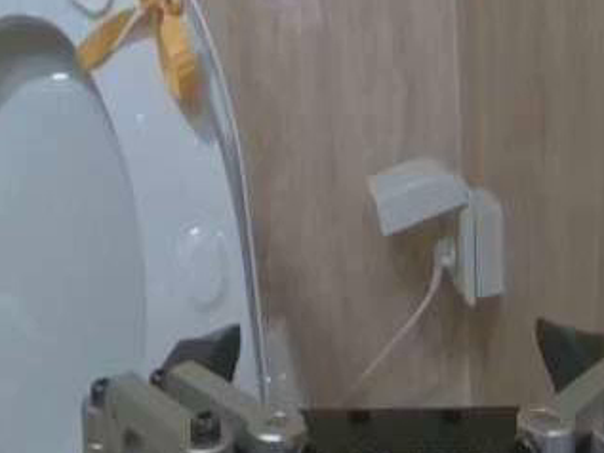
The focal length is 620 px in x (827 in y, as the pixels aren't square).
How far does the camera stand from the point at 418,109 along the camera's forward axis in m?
0.812

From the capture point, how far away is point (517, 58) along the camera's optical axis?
615mm

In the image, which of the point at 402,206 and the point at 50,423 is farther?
the point at 402,206

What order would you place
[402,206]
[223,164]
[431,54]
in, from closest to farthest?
[223,164] → [402,206] → [431,54]

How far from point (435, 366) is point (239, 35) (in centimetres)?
42.5

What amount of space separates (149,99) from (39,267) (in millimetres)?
160

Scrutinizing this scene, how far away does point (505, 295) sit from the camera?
2.232 ft

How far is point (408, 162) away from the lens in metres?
0.821

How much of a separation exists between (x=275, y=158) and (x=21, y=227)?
333 millimetres

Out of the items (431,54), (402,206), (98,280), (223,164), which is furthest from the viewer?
(431,54)

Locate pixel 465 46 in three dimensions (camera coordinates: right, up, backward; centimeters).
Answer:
(21.2, 17.4, -77.1)

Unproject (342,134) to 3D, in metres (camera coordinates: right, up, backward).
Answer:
(0.055, 0.093, -0.823)

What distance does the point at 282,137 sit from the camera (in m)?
0.828

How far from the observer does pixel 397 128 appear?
81.7cm

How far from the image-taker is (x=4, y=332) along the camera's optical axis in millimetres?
584

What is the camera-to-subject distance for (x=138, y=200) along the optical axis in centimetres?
52.7

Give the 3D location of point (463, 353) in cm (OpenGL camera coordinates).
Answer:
(22.1, -12.8, -83.3)

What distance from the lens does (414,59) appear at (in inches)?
31.71

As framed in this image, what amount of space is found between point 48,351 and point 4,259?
7.3 centimetres

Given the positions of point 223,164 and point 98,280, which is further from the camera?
point 98,280

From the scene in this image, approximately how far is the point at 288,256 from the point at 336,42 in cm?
22.3

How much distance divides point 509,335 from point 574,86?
257 mm

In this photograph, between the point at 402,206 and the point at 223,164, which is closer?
the point at 223,164
